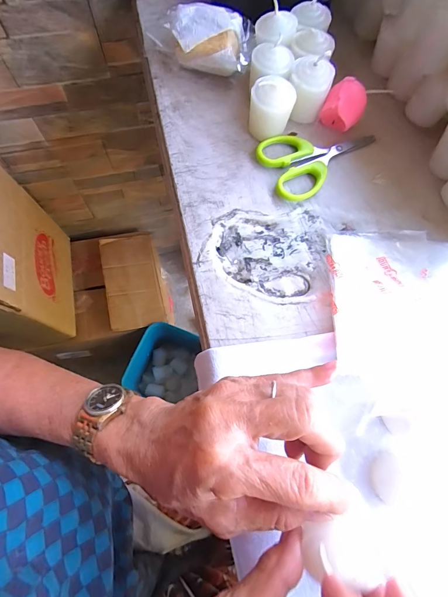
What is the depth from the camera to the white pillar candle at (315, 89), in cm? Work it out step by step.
Edges: (318, 57), (298, 123)
Real span across the view ≈ 6.2 cm
Span in pixels = √((318 - 298)² + (123 - 57)²) = 69 px
Focal length ≈ 330 px
Distance = focal length · real span / span in pixels = 330 · 6.2 / 69 = 29.7 cm
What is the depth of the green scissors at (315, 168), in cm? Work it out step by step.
Edges: (260, 142), (372, 143)
Real span across the view ≈ 10.3 cm
Span in pixels = √((372 - 260)² + (143 - 142)²) = 112 px
Distance = focal length · real span / span in pixels = 330 · 10.3 / 112 = 30.3 cm
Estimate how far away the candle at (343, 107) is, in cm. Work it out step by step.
Edges: (355, 77), (329, 128)
Real span across the view ≈ 5.2 cm
Span in pixels = √((355 - 329)² + (128 - 77)²) = 57 px
Distance = focal length · real span / span in pixels = 330 · 5.2 / 57 = 30.1 cm
